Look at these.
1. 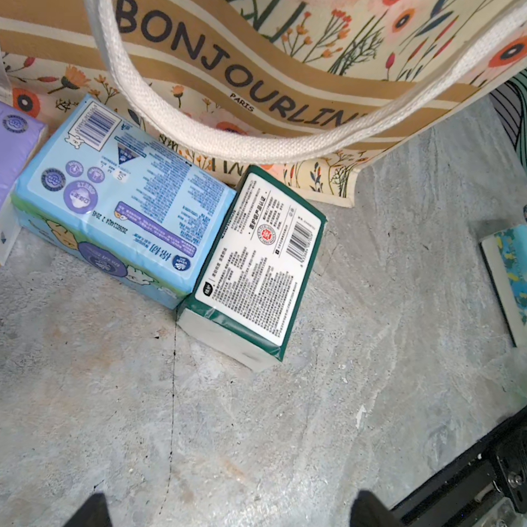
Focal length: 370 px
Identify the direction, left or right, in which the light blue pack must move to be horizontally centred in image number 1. right
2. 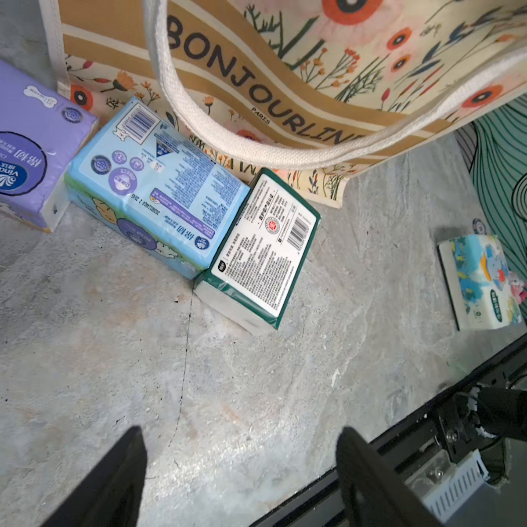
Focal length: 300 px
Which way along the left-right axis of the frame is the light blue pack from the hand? left
